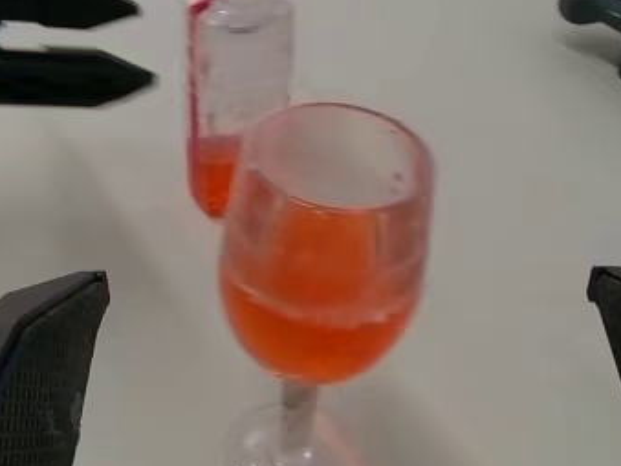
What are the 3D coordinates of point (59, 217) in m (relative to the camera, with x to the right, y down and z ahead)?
(-0.153, -0.009, 0.434)

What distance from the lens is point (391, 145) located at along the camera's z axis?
9.14 inches

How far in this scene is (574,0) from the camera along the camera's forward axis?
0.640 meters

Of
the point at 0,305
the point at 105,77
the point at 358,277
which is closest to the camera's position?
the point at 0,305

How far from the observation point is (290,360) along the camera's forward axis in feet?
0.754

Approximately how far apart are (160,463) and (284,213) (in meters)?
0.167

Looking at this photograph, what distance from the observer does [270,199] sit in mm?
206

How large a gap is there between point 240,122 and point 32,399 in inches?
12.92

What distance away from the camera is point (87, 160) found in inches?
18.79

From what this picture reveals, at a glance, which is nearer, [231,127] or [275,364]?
[275,364]

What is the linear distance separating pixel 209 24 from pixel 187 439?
20.2 cm

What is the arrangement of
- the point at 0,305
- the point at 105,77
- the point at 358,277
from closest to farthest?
the point at 0,305, the point at 358,277, the point at 105,77

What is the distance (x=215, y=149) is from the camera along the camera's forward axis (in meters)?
0.407

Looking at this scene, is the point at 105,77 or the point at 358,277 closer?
the point at 358,277

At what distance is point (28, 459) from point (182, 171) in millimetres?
416

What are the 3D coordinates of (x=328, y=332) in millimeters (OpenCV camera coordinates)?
(5, 30, 218)

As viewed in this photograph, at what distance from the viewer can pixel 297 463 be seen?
0.325 metres

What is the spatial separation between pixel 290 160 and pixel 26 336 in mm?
165

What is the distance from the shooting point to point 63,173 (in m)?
0.465

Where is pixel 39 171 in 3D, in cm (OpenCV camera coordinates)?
(-17.7, -4.0, 46.4)

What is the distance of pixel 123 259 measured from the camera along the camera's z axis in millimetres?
412

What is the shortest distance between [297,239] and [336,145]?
4.5 centimetres
